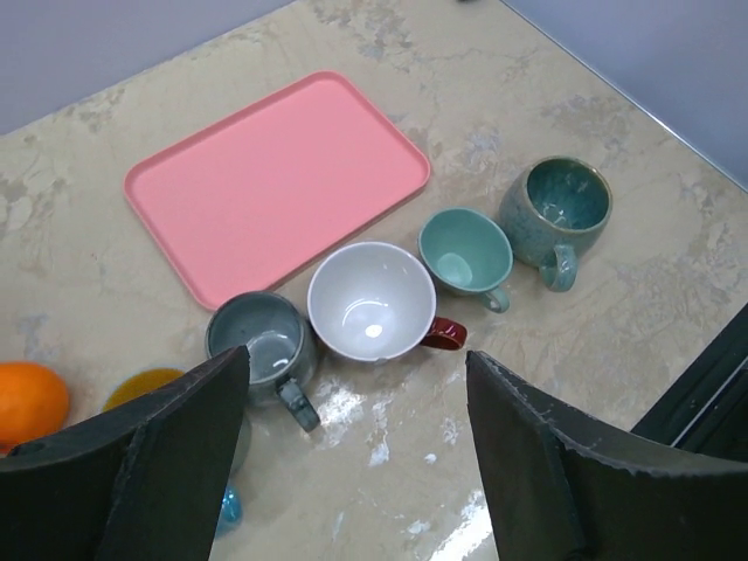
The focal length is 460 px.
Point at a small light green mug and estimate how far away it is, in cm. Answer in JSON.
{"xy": [466, 248], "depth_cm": 49.1}
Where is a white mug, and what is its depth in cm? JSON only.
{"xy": [372, 302], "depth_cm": 46.7}
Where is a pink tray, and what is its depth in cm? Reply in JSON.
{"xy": [275, 180], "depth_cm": 53.1}
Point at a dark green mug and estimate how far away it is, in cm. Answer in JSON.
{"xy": [558, 205], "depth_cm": 50.5}
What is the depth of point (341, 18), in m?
0.65
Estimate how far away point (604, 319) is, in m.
0.49
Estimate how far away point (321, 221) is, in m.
0.51
